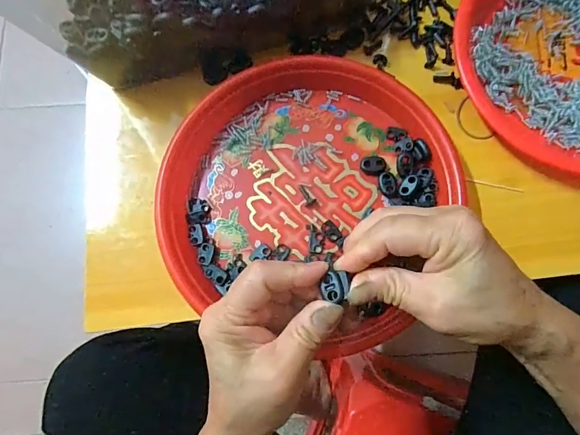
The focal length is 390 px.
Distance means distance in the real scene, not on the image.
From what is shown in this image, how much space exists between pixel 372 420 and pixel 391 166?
0.340m

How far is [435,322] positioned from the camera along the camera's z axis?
19.9cm

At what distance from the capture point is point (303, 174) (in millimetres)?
333

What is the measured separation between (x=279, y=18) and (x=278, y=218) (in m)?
0.176

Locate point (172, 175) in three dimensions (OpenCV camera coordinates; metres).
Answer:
(-0.094, -0.033, 0.321)

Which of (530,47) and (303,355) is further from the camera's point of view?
(530,47)

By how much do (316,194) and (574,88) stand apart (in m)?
0.243

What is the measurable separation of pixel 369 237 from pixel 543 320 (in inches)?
3.98

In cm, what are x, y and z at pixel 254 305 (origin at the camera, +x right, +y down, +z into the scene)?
(-2.0, 4.9, 21.8)

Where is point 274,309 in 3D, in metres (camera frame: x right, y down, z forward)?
(-0.009, 0.056, 0.238)

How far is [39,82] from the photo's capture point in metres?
1.159

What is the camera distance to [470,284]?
0.621 ft

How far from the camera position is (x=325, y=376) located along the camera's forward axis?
65.6 centimetres

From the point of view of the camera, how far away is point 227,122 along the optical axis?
0.347 m

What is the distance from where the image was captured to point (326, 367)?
68.1 cm

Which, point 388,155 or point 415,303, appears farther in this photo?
point 388,155

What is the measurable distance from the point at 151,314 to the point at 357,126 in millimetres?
236

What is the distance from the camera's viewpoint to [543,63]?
0.333 meters

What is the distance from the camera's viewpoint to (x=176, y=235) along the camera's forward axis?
31.4cm

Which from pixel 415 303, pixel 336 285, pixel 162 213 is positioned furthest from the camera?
pixel 162 213

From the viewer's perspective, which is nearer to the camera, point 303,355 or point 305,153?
point 303,355

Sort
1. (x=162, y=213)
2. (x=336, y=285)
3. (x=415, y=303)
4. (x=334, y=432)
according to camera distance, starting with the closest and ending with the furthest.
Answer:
1. (x=415, y=303)
2. (x=336, y=285)
3. (x=162, y=213)
4. (x=334, y=432)

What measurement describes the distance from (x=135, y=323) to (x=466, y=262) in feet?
0.862
